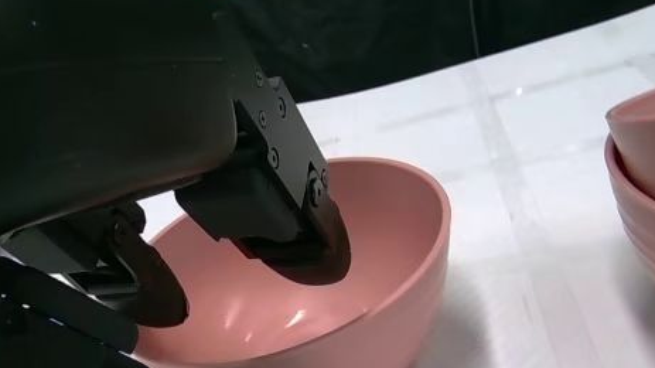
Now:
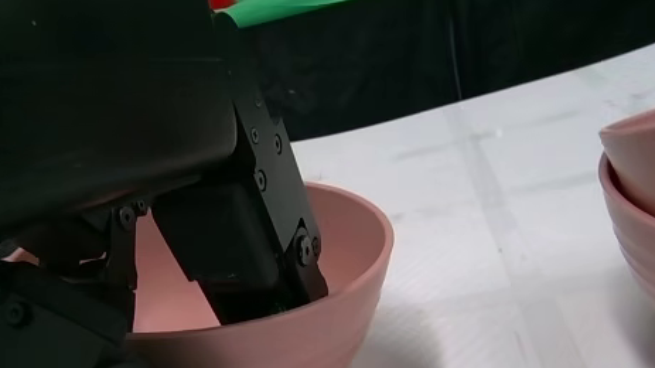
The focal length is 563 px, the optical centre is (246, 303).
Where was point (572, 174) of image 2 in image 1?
[584, 139]
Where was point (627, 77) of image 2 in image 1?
[647, 34]
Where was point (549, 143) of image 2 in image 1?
[564, 106]
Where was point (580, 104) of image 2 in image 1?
[598, 63]
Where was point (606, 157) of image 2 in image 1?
[611, 139]
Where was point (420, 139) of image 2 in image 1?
[437, 100]
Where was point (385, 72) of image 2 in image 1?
[401, 24]
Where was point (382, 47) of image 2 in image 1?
out of view
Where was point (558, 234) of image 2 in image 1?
[568, 200]
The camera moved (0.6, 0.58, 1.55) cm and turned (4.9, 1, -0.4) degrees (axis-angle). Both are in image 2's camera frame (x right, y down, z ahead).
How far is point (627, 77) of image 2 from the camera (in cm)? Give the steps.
In image 1: (647, 34)
Lens distortion: small
With the camera's turn undone = (647, 34) rotated by (-4.9, -1, 0.4) degrees = (620, 96)
Shift in y = 96 - 77 = 19 px
Pixels from centre = 96 - 303 = -207 px
Depth = (focal length * move down - pixels from centre * move ahead) / shift = (563 * 0.58 - (-207) * 1.55) / 19 = (326.54 - (-320.85)) / 19 = 647.39 / 19 = 34.1 cm
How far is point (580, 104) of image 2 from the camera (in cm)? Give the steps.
In image 1: (598, 63)
Lens distortion: small
With the camera's turn undone = (598, 63) rotated by (-4.9, -1, 0.4) degrees = (575, 122)
Shift in y = 122 - 104 = 18 px
Pixels from centre = 122 - 303 = -181 px
Depth = (focal length * move down - pixels from centre * move ahead) / shift = (563 * 0.58 - (-181) * 1.55) / 18 = (326.54 - (-280.55)) / 18 = 607.09 / 18 = 33.7 cm
